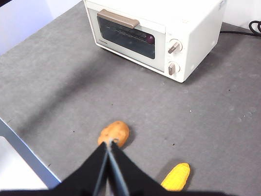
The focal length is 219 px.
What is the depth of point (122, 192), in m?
0.084
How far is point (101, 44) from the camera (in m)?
0.796
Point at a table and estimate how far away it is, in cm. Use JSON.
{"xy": [47, 76], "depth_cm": 79.0}
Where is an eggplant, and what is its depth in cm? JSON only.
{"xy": [150, 38], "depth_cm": 60.1}
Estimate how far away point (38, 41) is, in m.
0.926
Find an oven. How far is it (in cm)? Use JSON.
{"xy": [163, 8], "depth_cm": 56.9}
